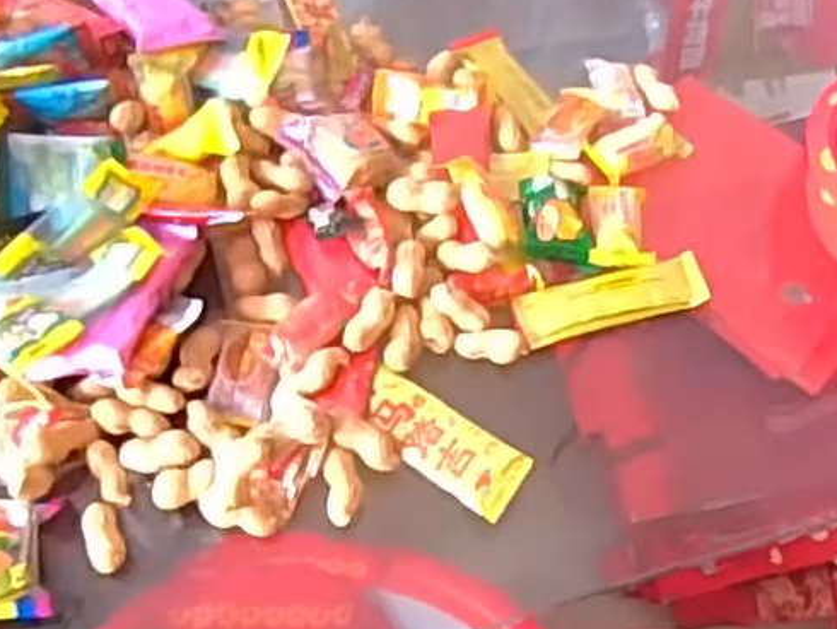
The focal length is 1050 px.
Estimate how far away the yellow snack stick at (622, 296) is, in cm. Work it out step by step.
Edge pixels: (517, 327), (704, 278)
Real size ≈ 10.2 cm
Size in pixels = √((704 − 517)² + (327 − 278)²) = 193 px
Distance = focal length × real size / size in pixels = 1050 × 10.2 / 193 = 55.5 cm
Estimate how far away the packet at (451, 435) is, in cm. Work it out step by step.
Edge pixels: (369, 400), (517, 495)
Real size ≈ 8.2 cm
Size in pixels = √((517 − 369)² + (495 − 400)²) = 176 px
Distance = focal length × real size / size in pixels = 1050 × 8.2 / 176 = 48.9 cm
